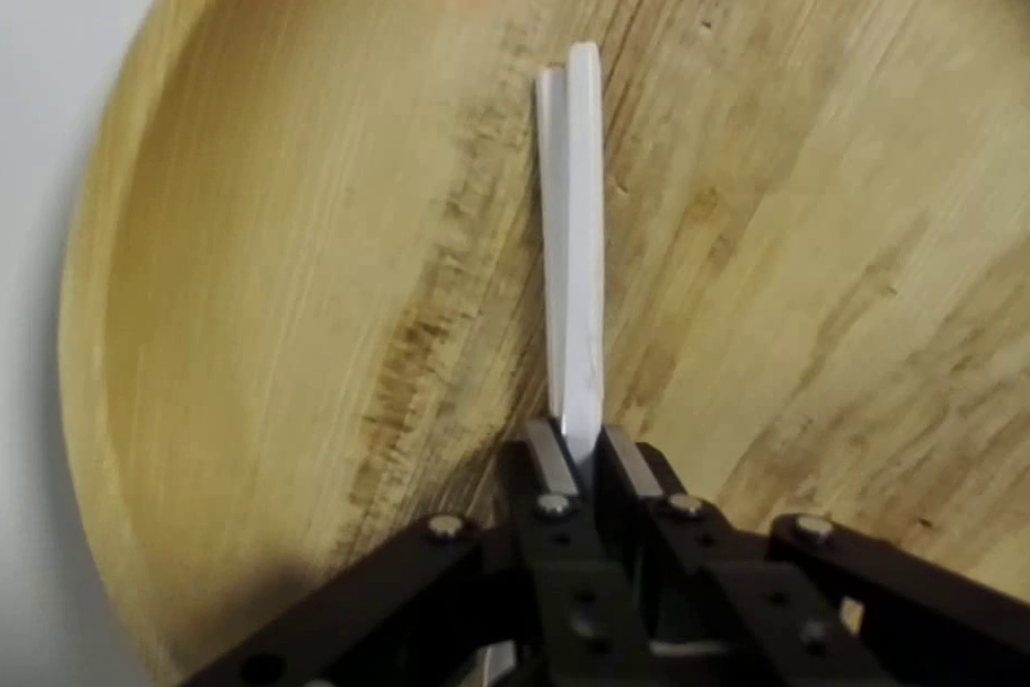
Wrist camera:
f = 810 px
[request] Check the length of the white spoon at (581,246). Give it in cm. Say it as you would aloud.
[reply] Eight centimetres
